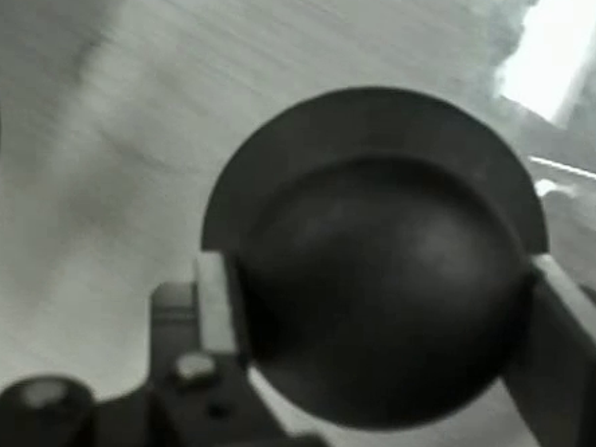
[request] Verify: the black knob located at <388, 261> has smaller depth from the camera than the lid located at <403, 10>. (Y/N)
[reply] Y
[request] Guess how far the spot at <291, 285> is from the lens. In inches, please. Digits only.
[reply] 6.0
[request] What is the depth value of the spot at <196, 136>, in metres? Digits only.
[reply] 0.331
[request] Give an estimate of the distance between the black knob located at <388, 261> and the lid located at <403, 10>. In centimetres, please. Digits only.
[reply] 17.2
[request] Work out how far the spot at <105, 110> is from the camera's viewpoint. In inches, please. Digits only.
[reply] 13.2
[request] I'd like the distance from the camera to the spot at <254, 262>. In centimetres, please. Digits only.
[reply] 15.5
